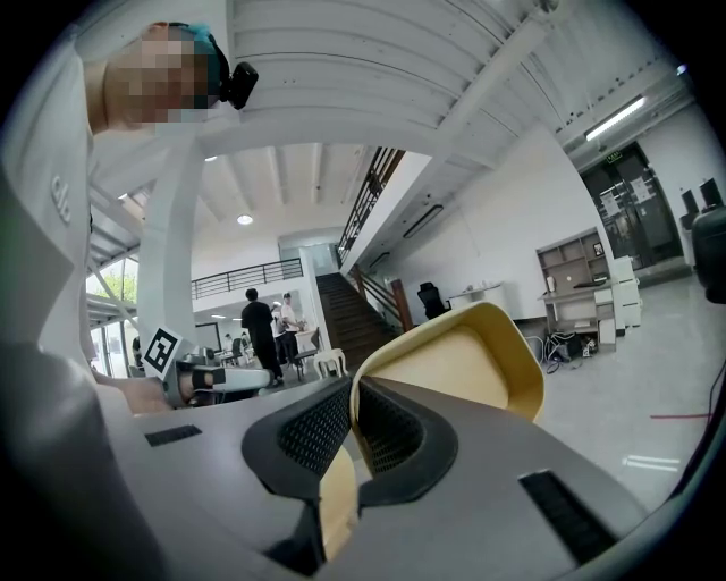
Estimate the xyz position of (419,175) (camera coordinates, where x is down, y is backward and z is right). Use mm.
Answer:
(-1584, -2038, 819)

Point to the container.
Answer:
(465, 364)

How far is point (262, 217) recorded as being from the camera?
261.85 inches

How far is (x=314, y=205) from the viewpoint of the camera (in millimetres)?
7549

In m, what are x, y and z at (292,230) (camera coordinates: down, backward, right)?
(-2.621, -7.086, -2.999)

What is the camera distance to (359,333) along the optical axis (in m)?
3.721

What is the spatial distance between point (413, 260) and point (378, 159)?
271.4 cm

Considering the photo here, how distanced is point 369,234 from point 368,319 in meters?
2.054

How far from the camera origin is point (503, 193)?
6.757 feet

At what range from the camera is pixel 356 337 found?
3.601 metres

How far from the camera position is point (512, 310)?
7.662 feet

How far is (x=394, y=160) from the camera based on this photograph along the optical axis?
8.909 ft

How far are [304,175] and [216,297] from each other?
591.5cm

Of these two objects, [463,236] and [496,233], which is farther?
[463,236]

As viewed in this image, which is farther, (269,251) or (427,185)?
(269,251)

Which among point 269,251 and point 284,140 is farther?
point 269,251

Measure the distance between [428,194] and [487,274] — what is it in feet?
6.112

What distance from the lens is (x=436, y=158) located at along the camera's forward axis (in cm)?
173.5
